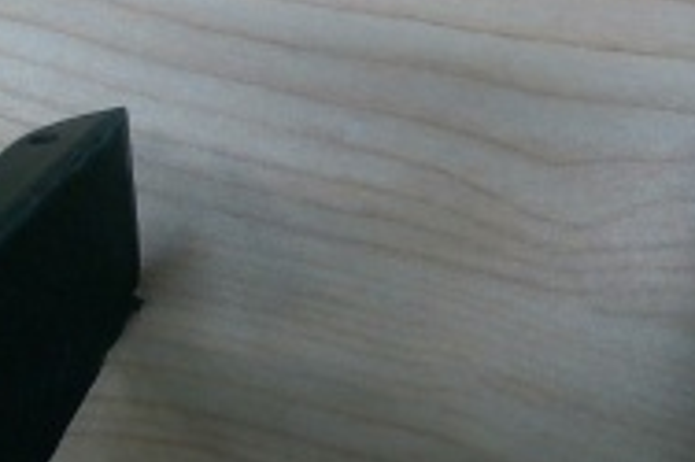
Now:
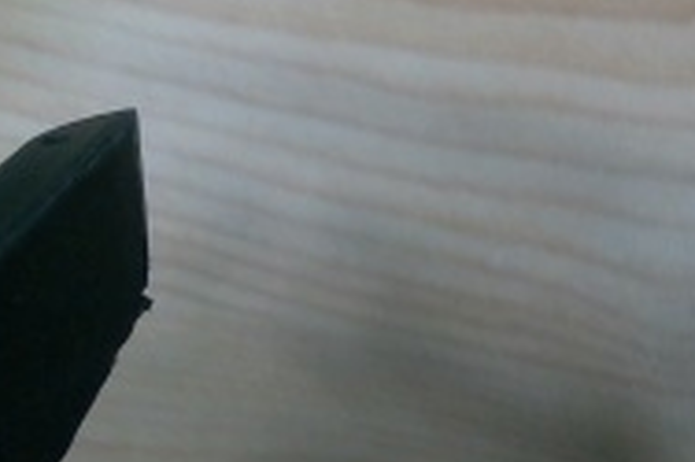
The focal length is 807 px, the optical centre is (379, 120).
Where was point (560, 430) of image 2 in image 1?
[414, 335]
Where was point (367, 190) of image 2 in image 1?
[207, 53]
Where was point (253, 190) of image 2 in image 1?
[69, 52]
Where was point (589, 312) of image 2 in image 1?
[463, 196]
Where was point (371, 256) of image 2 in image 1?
[203, 129]
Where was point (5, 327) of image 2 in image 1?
on the gripper
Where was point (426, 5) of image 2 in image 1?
out of view
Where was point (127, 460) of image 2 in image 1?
out of view
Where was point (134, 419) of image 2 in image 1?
out of view
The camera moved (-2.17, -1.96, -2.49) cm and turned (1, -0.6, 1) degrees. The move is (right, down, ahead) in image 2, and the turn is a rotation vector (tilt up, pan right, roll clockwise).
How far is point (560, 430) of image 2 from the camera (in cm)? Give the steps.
Match in image 1: (414, 335)
Lens distortion: small
Corrected for the turn = (414, 335) rotated by (-1, 0.6, -1) degrees = (427, 350)
Parallax in x = 427 − 560 = -133 px
Pixels from centre = 427 − 379 = 48 px
Depth = (focal length × move right − pixels from centre × move ahead) / parallax = (807 × (-2.17) − 48 × (-2.49)) / (-133) = (-1751.19 − (-119.52)) / (-133) = -1631.67 / (-133) = 12.3 cm
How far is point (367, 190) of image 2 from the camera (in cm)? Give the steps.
Match in image 1: (207, 53)
Lens distortion: small
Corrected for the turn = (207, 53) rotated by (-1, 0.6, -1) degrees = (215, 70)
Parallax in x = 215 − 367 = -152 px
Pixels from centre = 215 − 379 = -164 px
Depth = (focal length × move right − pixels from centre × move ahead) / parallax = (807 × (-2.17) − (-164) × (-2.49)) / (-152) = (-1751.19 − 408.36) / (-152) = -2159.55 / (-152) = 14.2 cm
